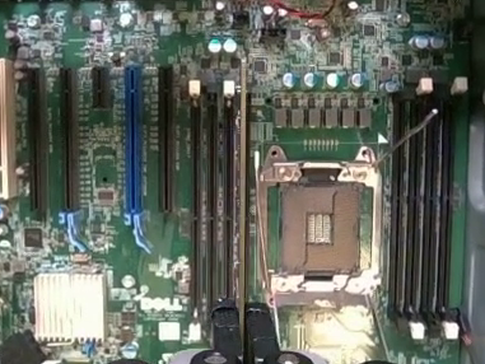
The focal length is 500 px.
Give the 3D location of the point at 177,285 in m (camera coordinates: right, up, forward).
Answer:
(-0.042, -0.066, 0.320)

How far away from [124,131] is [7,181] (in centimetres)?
7.7

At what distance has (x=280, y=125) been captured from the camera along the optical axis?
0.31 m

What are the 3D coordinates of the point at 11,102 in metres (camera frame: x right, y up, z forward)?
(-0.143, 0.049, 0.298)

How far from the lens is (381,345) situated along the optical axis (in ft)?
1.08

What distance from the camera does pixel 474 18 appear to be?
312 millimetres

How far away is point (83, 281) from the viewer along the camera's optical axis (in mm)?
309

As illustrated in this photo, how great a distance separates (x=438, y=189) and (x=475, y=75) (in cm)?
7.2

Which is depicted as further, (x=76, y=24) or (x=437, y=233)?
(x=437, y=233)

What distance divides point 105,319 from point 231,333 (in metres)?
0.21

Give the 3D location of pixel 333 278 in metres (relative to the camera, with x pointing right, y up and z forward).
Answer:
(0.056, -0.060, 0.322)

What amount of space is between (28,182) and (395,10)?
0.25 meters

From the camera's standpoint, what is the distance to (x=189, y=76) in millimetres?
308

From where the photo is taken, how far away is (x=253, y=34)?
12.13 inches

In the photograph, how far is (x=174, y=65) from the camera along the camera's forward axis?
0.31 meters

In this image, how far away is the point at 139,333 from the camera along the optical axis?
0.32 metres

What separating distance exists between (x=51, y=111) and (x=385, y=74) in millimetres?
208

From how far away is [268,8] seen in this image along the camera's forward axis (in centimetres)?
29.6

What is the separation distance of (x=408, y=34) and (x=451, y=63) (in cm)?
3.2

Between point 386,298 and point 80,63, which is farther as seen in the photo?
point 386,298
